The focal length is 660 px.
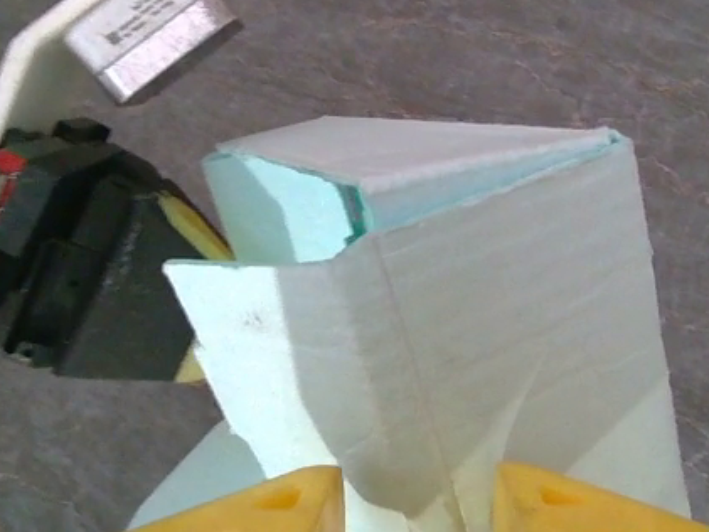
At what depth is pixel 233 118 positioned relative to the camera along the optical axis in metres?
0.43

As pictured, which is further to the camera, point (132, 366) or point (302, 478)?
point (132, 366)

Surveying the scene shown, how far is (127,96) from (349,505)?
0.13 m

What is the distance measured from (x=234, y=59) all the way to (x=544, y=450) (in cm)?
40.7

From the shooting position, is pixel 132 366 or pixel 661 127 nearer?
pixel 132 366

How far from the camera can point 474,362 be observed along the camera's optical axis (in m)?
0.09

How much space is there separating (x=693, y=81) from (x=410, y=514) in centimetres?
34.5

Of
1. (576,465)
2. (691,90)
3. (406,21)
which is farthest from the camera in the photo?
(406,21)

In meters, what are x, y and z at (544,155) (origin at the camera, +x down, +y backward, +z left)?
(-0.016, -0.095, -0.028)

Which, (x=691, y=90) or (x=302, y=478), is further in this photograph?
(x=691, y=90)

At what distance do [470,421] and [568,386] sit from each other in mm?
20

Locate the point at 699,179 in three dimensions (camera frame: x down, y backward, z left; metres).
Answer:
(-0.045, -0.327, -0.180)

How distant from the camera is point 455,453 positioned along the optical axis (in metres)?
0.09

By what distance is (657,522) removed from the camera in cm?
7.0

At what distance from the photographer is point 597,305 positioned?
103 millimetres

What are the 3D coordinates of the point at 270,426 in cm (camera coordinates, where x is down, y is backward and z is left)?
(2.8, -11.9, 1.5)

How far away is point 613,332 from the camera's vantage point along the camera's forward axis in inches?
4.16

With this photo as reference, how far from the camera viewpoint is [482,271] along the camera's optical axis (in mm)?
91

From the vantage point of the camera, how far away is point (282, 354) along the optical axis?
0.10m

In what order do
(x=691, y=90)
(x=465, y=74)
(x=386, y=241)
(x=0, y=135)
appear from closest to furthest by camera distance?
1. (x=386, y=241)
2. (x=0, y=135)
3. (x=691, y=90)
4. (x=465, y=74)

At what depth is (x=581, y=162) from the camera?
0.10 m

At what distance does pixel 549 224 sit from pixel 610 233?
0.01 meters

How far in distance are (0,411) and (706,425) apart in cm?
36.9
